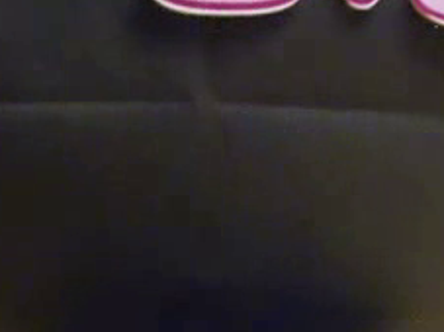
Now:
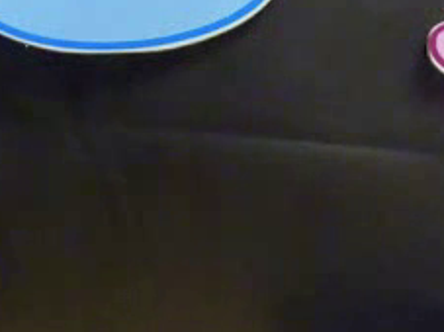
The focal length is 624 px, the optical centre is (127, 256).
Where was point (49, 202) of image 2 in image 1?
out of view
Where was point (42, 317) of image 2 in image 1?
out of view
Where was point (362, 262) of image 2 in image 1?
[98, 238]
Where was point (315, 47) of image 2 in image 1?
out of view
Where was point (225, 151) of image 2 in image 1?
out of view
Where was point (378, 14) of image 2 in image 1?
out of view
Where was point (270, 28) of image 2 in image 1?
out of view
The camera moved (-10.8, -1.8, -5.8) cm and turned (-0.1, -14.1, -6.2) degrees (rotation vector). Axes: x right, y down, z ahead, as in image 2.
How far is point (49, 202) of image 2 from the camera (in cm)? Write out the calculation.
Match in image 1: out of view, so can't triangulate
Estimated depth ≈ 53.3 cm
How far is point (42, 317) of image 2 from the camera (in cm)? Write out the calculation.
Match in image 1: out of view, so can't triangulate
Estimated depth ≈ 59.5 cm
